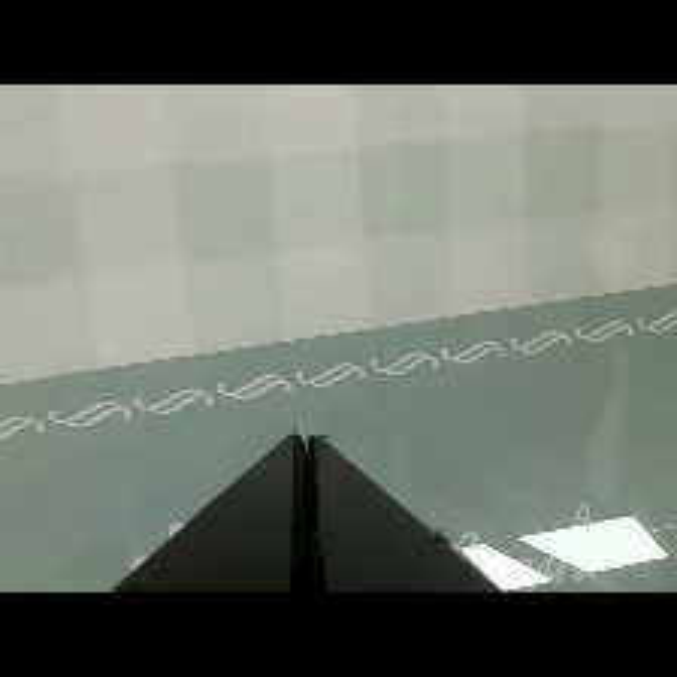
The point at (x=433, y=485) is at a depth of 0.353 metres.
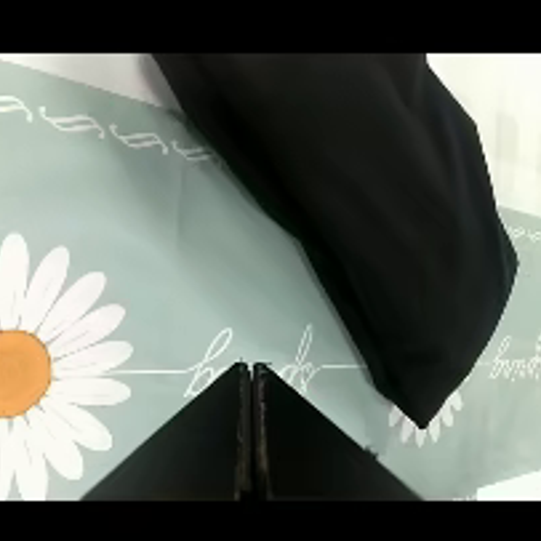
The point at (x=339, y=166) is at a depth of 0.371 metres.
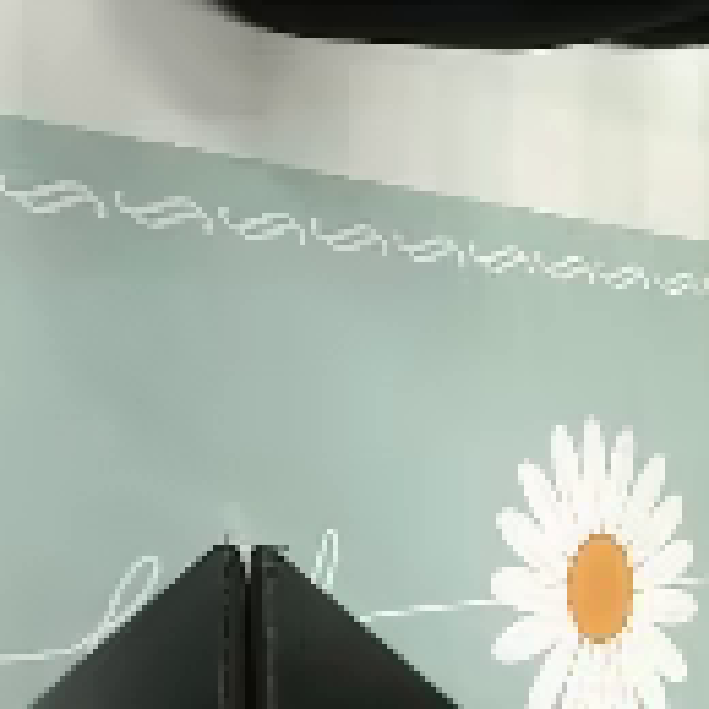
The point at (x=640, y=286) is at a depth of 0.503 metres.
